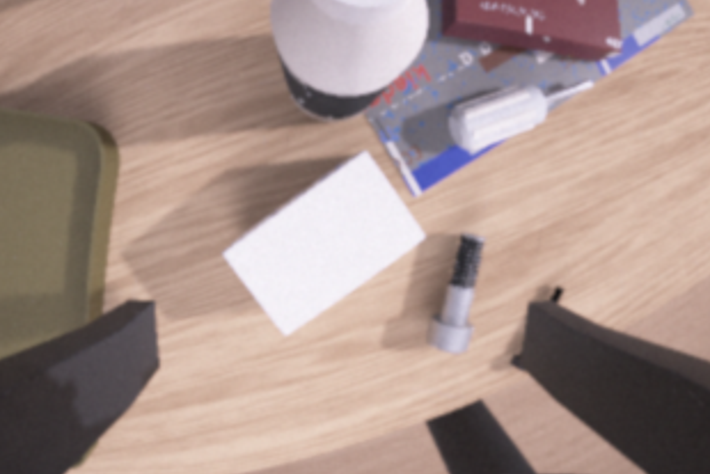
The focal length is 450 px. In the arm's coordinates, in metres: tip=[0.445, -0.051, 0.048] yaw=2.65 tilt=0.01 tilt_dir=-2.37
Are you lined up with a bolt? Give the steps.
Bolt: at (459, 296)
Going straight down, the gripper lands at: (332, 278)
Offset right in the picture ≈ 0.068 m
Offset up in the picture ≈ -0.017 m
Picture right, in the arm's axes = (cos(yaw), sin(yaw)) = (cos(2.65), sin(2.65)) = (-0.882, 0.472)
Picture up, in the arm's axes = (-sin(yaw), cos(yaw)) = (-0.472, -0.882)
Move = offset right · picture right + offset up · picture up = 0.068 · (-0.882, 0.472) + (-0.017) · (-0.472, -0.882) = (-0.052, 0.047) m
Goal = tip + move = (0.445, -0.051) + (-0.052, 0.047) = (0.393, -0.004) m
Length of the move = √((-0.052)² + 0.047²) = 0.070 m
Lined up (within 0.02 m)? 0.070 ≥ 0.02, so no
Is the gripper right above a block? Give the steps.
Block: at (324, 243)
Going straight down, the gripper lands at: (332, 278)
Offset right in the picture ≈ -0.005 m
Offset up in the picture ≈ 0.016 m
Picture right, in the arm's axes = (cos(yaw), sin(yaw)) = (cos(2.65), sin(2.65)) = (-0.882, 0.472)
Picture up, in the arm's axes = (-sin(yaw), cos(yaw)) = (-0.472, -0.882)
Move = offset right · picture right + offset up · picture up = -0.005 · (-0.882, 0.472) + 0.016 · (-0.472, -0.882) = (-0.003, -0.016) m
Goal = tip + move = (0.445, -0.051) + (-0.003, -0.016) = (0.442, -0.067) m
Length of the move = √((-0.003)² + (-0.016)²) = 0.016 m
Lined up (within 0.02 m)? 0.016 < 0.02, so yes
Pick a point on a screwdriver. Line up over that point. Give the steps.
Screwdriver: at (505, 113)
Going straight down, the gripper lands at: (332, 278)
Offset right in the picture ≈ 0.088 m
Offset up in the picture ≈ 0.079 m
Picture right, in the arm's axes = (cos(yaw), sin(yaw)) = (cos(2.65), sin(2.65)) = (-0.882, 0.472)
Picture up, in the arm's axes = (-sin(yaw), cos(yaw)) = (-0.472, -0.882)
Move = offset right · picture right + offset up · picture up = 0.088 · (-0.882, 0.472) + 0.079 · (-0.472, -0.882) = (-0.115, -0.028) m
Goal = tip + move = (0.445, -0.051) + (-0.115, -0.028) = (0.330, -0.079) m
Length of the move = √((-0.115)² + (-0.028)²) = 0.118 m
Already lined up (within 0.02 m)? 0.118 ≥ 0.02, so no
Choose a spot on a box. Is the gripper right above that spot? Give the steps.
Box: at (527, 3)
Going straight down, the gripper lands at: (332, 278)
Offset right in the picture ≈ 0.102 m
Offset up in the picture ≈ 0.140 m
Picture right, in the arm's axes = (cos(yaw), sin(yaw)) = (cos(2.65), sin(2.65)) = (-0.882, 0.472)
Picture up, in the arm's axes = (-sin(yaw), cos(yaw)) = (-0.472, -0.882)
Move = offset right · picture right + offset up · picture up = 0.102 · (-0.882, 0.472) + 0.140 · (-0.472, -0.882) = (-0.156, -0.075) m
Goal = tip + move = (0.445, -0.051) + (-0.156, -0.075) = (0.289, -0.126) m
Length of the move = √((-0.156)² + (-0.075)²) = 0.173 m
Lined up (within 0.02 m)? 0.173 ≥ 0.02, so no
